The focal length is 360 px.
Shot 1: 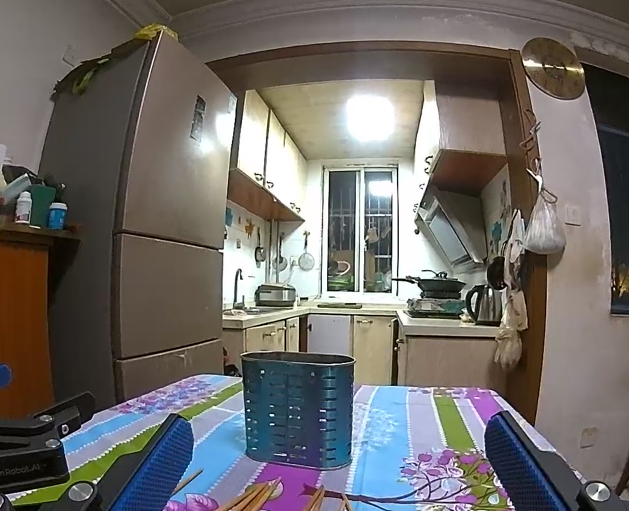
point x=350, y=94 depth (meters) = 2.43
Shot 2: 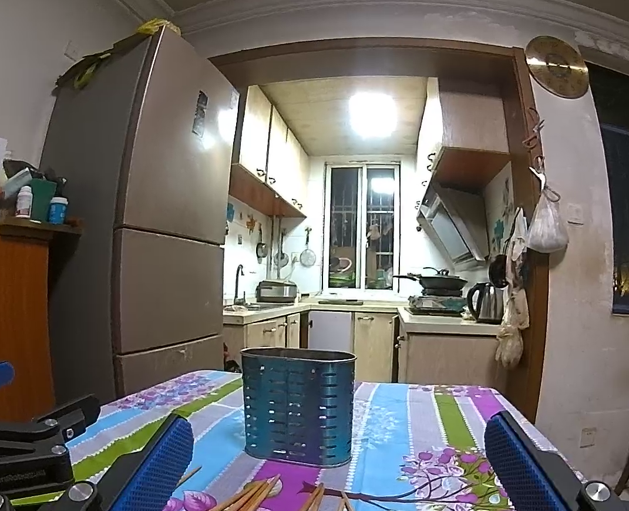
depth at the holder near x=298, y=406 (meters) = 0.41
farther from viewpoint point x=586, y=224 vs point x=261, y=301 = point x=261, y=301
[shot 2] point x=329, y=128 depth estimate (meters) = 3.08
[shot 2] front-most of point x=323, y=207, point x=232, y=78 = point x=232, y=78
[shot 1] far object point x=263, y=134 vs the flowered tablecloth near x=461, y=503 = point x=263, y=134
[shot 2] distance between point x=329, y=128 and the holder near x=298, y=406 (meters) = 2.98
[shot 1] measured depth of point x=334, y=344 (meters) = 3.09
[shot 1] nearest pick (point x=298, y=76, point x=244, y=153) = point x=298, y=76
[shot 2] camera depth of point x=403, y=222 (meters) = 3.63
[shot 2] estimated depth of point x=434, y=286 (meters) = 2.22
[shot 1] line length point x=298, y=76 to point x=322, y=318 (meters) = 2.07
